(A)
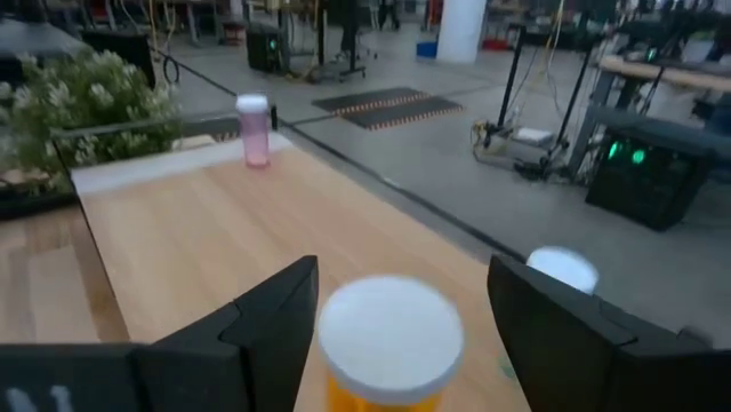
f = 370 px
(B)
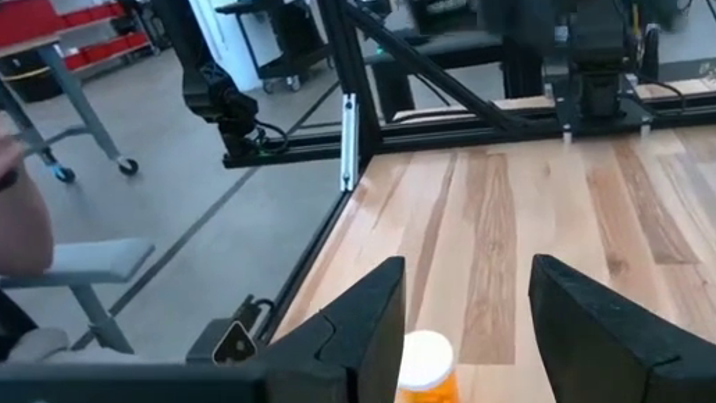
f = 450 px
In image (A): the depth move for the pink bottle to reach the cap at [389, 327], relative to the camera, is closer
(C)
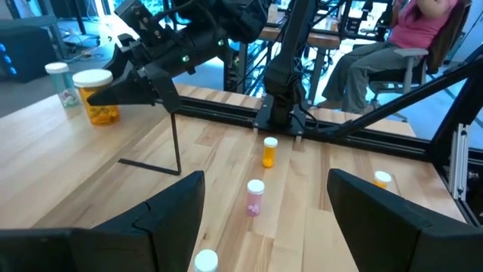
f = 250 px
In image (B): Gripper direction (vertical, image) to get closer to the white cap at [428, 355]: down.
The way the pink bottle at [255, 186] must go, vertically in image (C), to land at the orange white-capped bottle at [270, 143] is up.
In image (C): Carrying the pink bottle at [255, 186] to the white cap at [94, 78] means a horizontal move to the left in the frame.
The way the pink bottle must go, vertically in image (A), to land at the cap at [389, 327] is down.
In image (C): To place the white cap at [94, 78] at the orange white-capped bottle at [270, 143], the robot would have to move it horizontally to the right in the image.
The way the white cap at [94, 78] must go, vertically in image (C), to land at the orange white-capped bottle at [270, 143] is down.
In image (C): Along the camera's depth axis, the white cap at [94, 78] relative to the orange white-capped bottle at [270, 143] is closer.
